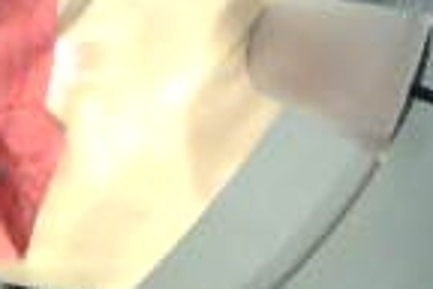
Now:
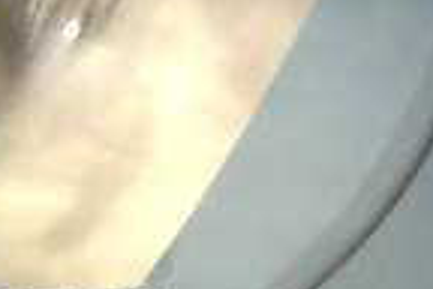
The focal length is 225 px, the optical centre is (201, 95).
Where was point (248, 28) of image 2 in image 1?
[207, 176]
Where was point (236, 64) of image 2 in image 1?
[200, 189]
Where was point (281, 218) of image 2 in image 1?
[224, 261]
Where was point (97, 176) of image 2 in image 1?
[134, 230]
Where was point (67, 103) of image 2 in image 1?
[134, 206]
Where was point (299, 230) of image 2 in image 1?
[236, 272]
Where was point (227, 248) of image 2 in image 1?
[180, 281]
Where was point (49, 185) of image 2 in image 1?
[114, 233]
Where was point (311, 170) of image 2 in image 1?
[250, 229]
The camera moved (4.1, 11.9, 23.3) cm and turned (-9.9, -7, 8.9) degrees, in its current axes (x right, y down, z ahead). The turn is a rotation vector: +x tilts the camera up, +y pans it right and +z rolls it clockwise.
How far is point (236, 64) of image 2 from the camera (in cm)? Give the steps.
In image 1: (200, 189)
Lens distortion: too large to triangulate
Depth ≈ 17.4 cm
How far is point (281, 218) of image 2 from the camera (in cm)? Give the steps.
In image 1: (224, 261)
Lens distortion: too large to triangulate
Depth ≈ 59.3 cm
